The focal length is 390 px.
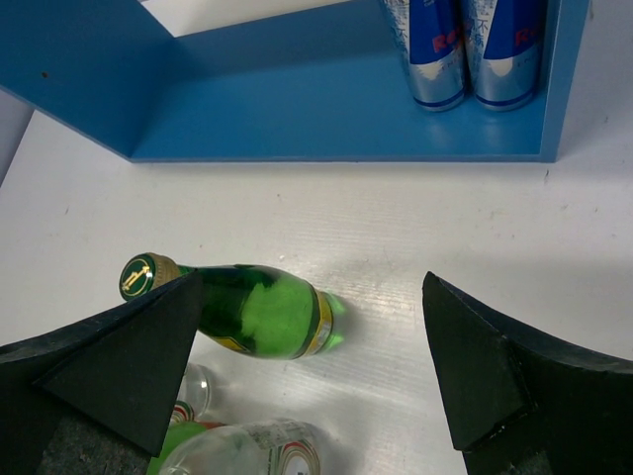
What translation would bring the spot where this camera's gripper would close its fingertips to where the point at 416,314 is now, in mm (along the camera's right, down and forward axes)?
(79, 45, 163)

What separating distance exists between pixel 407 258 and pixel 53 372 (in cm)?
28.6

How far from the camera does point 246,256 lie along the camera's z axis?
0.401 meters

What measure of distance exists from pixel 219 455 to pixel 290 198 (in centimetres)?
24.4

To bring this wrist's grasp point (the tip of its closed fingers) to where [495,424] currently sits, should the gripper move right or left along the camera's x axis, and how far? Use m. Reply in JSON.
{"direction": "right", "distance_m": 0.043}

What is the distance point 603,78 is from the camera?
306mm

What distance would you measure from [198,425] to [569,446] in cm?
31.6

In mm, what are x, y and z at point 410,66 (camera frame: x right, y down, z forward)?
(67, -131, 302)

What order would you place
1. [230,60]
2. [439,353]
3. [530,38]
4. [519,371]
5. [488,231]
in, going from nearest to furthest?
[519,371]
[439,353]
[530,38]
[488,231]
[230,60]

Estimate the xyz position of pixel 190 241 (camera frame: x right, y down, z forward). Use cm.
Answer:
(-15.2, 0.8, 44.2)

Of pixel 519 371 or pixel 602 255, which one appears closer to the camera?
pixel 519 371

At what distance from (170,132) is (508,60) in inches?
16.00

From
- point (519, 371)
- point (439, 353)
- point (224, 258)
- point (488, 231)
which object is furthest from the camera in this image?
point (224, 258)

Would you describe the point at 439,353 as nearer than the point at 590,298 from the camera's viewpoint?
Yes

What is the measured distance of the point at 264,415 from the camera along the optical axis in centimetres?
34.0

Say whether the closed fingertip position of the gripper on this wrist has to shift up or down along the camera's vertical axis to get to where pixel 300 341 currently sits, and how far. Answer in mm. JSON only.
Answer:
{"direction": "down", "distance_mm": 60}

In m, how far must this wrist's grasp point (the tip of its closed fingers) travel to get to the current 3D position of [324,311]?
0.175

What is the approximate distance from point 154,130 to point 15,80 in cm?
15.5

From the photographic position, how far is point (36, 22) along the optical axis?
1.342ft

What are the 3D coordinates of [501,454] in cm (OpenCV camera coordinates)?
(3.8, 4.7, 8.2)

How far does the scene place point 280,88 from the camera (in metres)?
0.446

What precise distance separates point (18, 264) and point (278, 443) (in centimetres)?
54.5

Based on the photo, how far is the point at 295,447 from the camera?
0.274m

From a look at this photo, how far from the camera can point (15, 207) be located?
25.06 inches

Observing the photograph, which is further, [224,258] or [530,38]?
[224,258]

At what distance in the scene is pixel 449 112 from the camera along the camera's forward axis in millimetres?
343

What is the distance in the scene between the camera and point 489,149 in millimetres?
317
